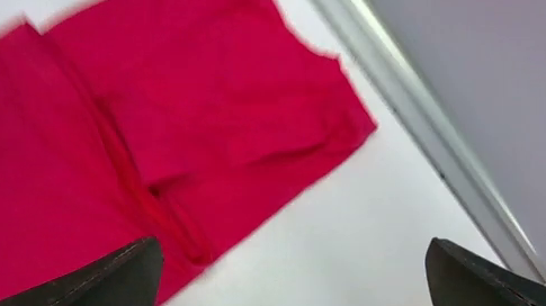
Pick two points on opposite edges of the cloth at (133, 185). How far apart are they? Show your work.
Actual size: about 26.8 cm
Endpoints: (23, 24), (195, 274)
Apparent size = sqrt((195 - 23)^2 + (274 - 24)^2) = 303 px
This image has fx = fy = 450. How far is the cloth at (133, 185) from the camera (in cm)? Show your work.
Distance = focal length * actual size / apparent size = 450 * 26.8 / 303 = 39.8 cm
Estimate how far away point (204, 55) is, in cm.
42.0
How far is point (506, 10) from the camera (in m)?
0.362
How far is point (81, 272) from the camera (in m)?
0.108
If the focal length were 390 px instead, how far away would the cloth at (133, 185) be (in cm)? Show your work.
Distance = focal length * actual size / apparent size = 390 * 26.8 / 303 = 34.5 cm
